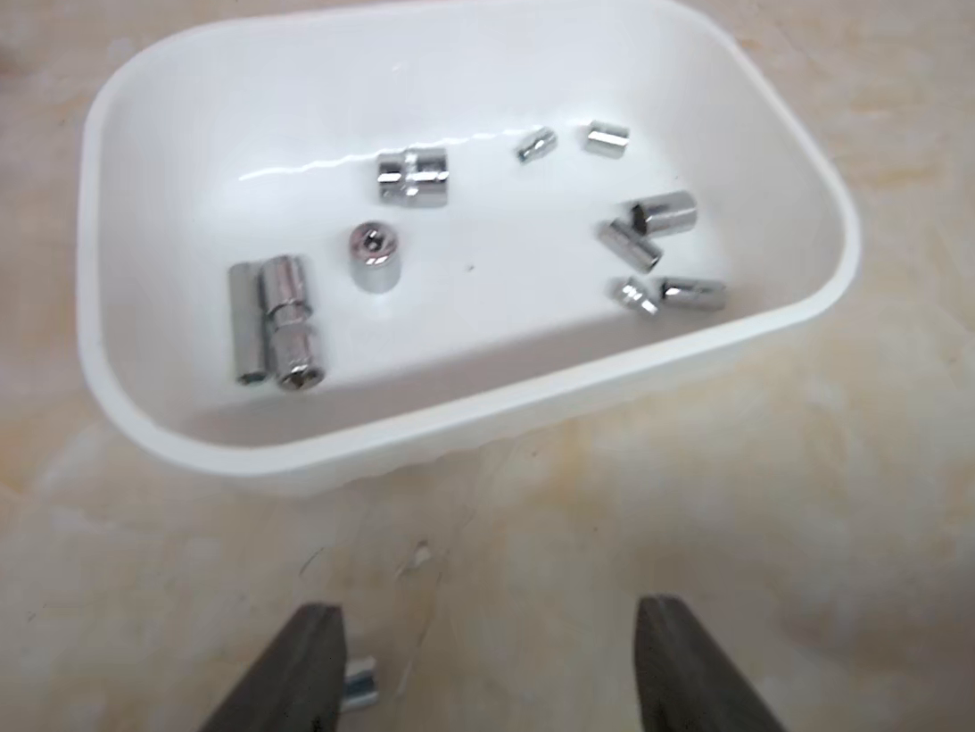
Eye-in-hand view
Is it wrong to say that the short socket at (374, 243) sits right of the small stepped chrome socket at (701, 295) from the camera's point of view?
yes
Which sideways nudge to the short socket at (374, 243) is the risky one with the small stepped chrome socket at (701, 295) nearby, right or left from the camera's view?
right
